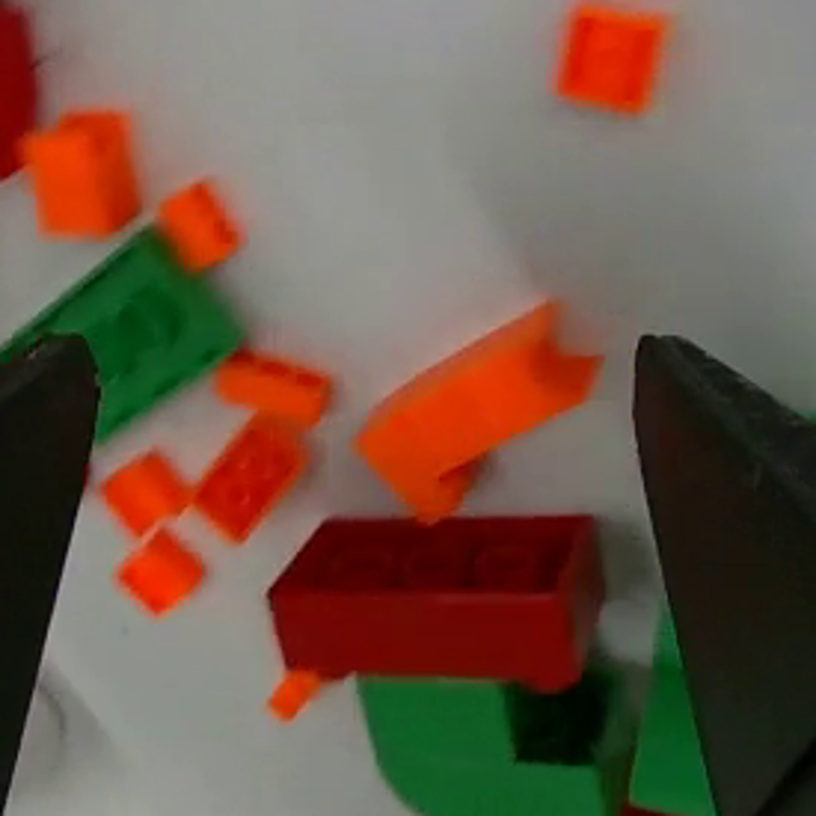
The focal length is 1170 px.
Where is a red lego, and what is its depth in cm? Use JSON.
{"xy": [473, 597], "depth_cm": 22.1}
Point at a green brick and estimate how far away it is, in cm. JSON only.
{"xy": [158, 330], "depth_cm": 24.5}
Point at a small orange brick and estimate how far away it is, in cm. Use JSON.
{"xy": [612, 43], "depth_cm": 19.4}
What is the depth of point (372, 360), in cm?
24.5
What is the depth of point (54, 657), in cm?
31.7
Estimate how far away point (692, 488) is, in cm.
12.2
